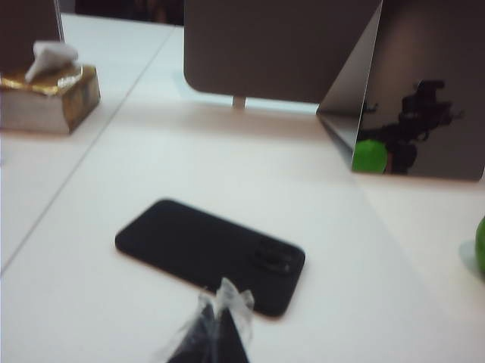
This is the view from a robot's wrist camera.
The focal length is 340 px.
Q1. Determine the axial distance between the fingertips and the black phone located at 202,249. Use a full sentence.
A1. Looking down the gripper's axis, the fingertips are behind the black phone located at 202,249 by 17.4 centimeters.

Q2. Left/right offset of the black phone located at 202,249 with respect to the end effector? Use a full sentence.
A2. Relative to the jaws, the side-to-side position of the black phone located at 202,249 is 3.4 centimeters left.

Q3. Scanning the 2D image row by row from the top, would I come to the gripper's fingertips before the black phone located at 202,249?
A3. No.

